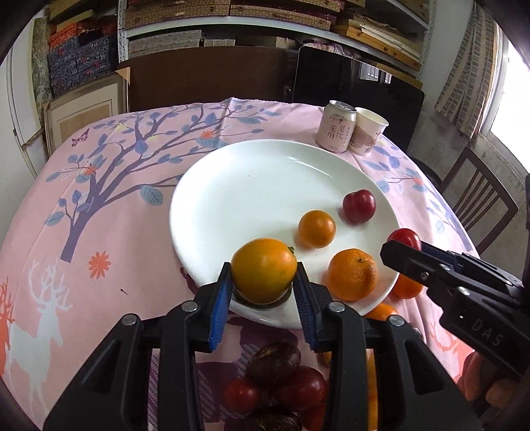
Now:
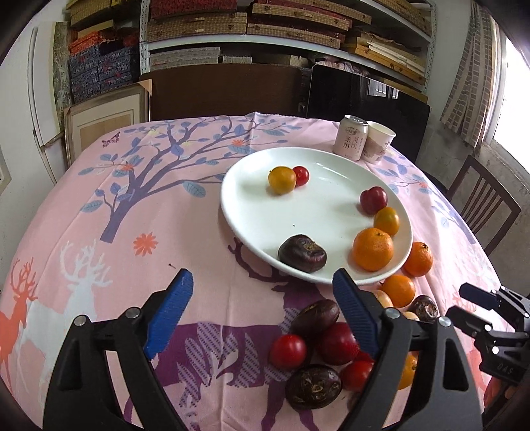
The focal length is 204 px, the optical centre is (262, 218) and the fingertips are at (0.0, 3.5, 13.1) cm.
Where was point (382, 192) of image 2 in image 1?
[369, 197]
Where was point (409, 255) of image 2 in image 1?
[398, 279]
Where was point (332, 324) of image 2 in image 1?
[292, 372]
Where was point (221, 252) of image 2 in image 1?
[173, 275]
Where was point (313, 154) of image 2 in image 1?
[290, 148]
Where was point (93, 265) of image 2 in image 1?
[55, 287]
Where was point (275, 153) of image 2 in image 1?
[243, 149]
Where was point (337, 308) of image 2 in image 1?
[298, 354]
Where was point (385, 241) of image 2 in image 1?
[367, 268]
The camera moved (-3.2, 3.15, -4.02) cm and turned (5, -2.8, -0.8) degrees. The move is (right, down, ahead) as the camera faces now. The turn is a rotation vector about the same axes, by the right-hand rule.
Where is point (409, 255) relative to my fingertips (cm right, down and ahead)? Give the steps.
Match in image 1: (398, 279)
Lens distortion: large, but it mostly cancels out here
Without the rotation = (398, 279) rotated by (-5, 2.8, 0.8) degrees = (417, 304)
Disparity in y = 304 − 255 = 49 px
Pixels from centre = 304 − 218 = 86 px
Depth = (focal length × move down − pixels from centre × move ahead) ÷ disparity = (204 × 3.15 − 86 × (-4.02)) ÷ 49 = (642.6 − (-345.72)) ÷ 49 = 988.32 ÷ 49 = 20.2 cm
Right of the camera ≈ 18.3 cm
Down from the camera ≈ 4.6 cm
From the fingertips = (right, down, depth) − fingertips = (18.3, 4.6, 20.2) − (0.0, 3.5, 13.1) = (18.3, 1.1, 7.1) cm
Between the fingers? no
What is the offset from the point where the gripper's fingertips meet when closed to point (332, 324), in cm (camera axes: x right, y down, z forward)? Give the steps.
Match in image 1: (292, 372)
Lens distortion: too large to triangulate
Depth by eye ≈ 13.6 cm
Right of the camera ≈ 5.4 cm
Down from the camera ≈ 8.2 cm
From the fingertips = (right, down, depth) − fingertips = (5.4, 8.2, 13.6) − (0.0, 3.5, 13.1) = (5.4, 4.7, 0.5) cm
Between the fingers? no
